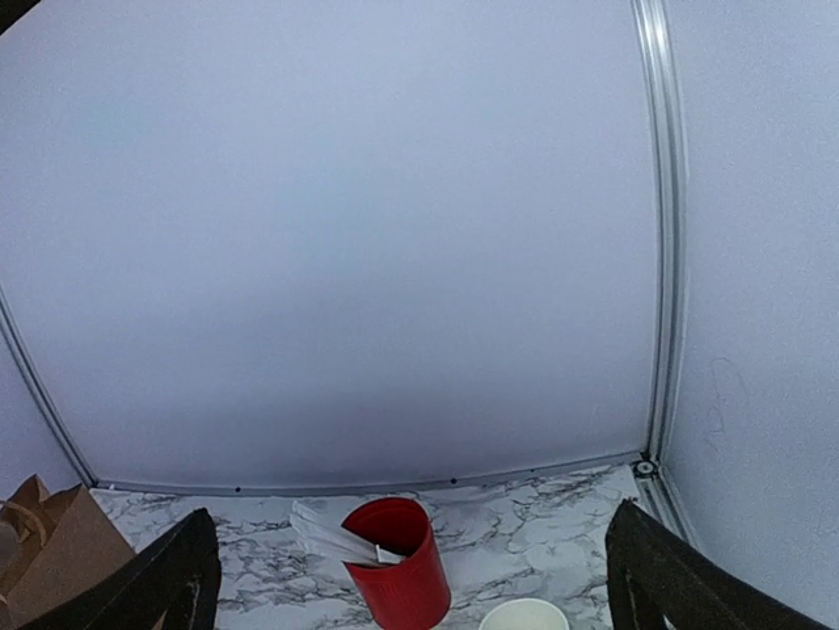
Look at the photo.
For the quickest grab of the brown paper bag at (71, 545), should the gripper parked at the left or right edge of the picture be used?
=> left
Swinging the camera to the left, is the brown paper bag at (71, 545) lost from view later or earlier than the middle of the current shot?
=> later
